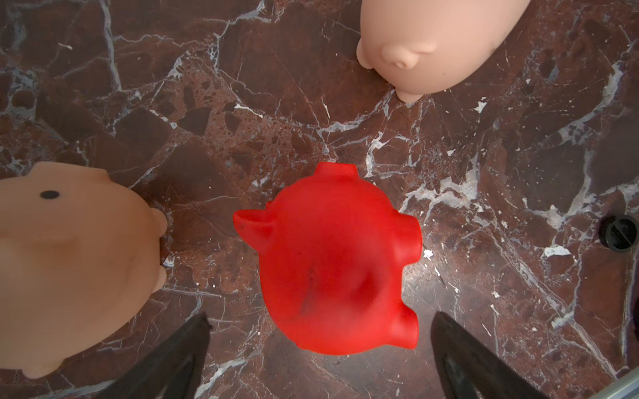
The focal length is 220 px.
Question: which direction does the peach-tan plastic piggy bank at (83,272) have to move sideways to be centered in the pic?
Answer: Right

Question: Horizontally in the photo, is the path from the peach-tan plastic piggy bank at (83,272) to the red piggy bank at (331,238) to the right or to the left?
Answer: Right

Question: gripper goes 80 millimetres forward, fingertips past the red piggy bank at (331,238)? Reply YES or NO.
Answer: YES

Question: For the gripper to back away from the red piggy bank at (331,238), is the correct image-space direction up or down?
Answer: Down

